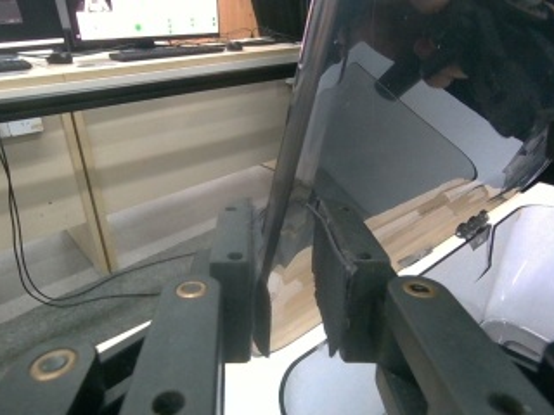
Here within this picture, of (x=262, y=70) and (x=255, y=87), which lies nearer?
(x=262, y=70)

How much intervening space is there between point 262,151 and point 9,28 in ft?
3.351

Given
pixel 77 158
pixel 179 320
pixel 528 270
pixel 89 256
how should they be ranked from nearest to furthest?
pixel 179 320
pixel 528 270
pixel 77 158
pixel 89 256

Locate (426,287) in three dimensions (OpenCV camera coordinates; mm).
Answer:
(28, 15, 73)

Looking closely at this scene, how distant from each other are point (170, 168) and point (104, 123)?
30.0cm

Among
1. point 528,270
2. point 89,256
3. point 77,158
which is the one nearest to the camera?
point 528,270

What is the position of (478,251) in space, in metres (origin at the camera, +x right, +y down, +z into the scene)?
(0.117, 0.026, 0.228)

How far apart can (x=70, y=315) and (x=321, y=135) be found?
1.368m

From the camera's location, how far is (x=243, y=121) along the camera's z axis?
154.4 centimetres

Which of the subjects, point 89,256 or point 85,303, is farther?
point 89,256

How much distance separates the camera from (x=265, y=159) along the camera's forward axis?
5.612 ft

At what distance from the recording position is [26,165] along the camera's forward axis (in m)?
1.042

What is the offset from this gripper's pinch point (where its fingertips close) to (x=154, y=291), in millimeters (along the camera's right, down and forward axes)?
(-443, 296, 1213)

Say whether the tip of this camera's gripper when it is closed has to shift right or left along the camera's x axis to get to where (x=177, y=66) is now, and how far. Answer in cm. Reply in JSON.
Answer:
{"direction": "left", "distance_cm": 31.7}

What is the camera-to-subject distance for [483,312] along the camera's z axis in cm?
27.9

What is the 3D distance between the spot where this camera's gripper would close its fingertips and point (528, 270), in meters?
0.230

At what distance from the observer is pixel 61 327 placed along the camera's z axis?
116.0cm

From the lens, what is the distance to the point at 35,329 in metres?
1.145

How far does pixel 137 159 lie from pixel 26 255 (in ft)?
2.149

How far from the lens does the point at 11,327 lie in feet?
3.771

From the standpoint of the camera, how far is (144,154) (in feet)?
4.306

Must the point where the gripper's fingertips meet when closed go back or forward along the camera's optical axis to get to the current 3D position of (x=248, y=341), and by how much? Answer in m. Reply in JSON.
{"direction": "back", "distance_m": 0.031}

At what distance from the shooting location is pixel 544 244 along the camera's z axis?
25.5cm

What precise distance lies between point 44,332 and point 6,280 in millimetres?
355

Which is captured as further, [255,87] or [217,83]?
[255,87]

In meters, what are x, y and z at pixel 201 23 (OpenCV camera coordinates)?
(-0.317, -0.773, 1.550)

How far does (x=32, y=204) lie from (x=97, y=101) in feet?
1.693
